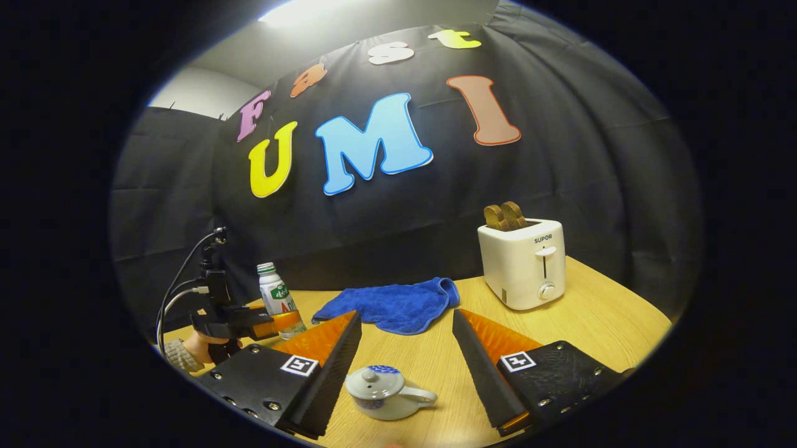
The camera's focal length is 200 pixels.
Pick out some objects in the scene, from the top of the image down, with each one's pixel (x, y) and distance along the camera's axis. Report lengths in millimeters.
blue letter M: [389, 123], 538 mm
brown letter I: [494, 128], 493 mm
yellow letter U: [261, 185], 659 mm
white toaster: [525, 267], 271 mm
blue cloth: [395, 308], 406 mm

